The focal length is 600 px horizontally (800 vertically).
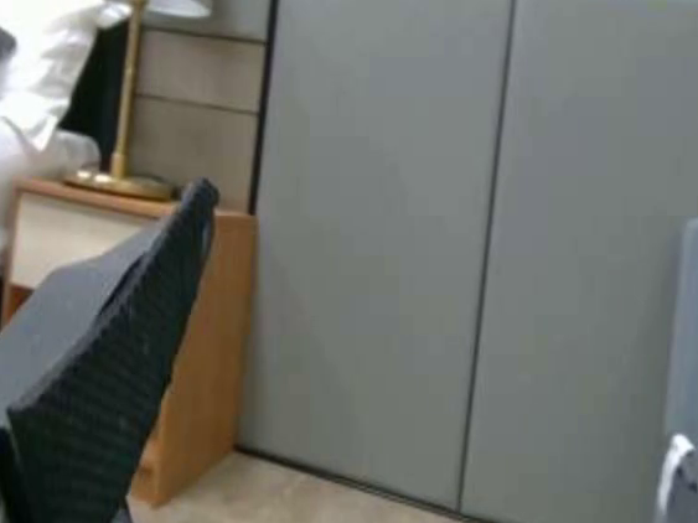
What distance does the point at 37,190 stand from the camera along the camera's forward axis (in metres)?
1.266

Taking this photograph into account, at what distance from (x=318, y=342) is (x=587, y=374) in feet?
1.963

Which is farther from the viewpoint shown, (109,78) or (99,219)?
(109,78)

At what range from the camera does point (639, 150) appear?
116.8 centimetres

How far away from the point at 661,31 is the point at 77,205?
46.71 inches

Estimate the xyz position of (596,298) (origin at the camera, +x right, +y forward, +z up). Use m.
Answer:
(0.511, 1.202, -0.058)

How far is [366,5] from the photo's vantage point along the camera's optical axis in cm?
135.9

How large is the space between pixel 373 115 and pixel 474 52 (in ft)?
0.803

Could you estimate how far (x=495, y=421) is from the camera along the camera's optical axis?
4.228ft

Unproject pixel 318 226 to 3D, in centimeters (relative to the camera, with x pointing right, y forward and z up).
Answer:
(-6.7, 140.5, 6.1)

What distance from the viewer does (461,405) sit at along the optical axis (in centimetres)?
131.3

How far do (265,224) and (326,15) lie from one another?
38.9 cm

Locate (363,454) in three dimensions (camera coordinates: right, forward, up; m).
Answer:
(0.038, 1.403, -0.328)

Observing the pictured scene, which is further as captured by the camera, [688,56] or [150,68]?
[150,68]

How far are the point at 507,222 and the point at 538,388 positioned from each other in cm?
27.1

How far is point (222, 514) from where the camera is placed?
4.064 feet

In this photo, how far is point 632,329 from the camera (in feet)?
3.869

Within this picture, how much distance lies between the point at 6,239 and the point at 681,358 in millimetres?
1309

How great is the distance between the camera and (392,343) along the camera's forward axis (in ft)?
4.462

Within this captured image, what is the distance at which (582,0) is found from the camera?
1.204m

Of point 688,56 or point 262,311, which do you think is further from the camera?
point 262,311
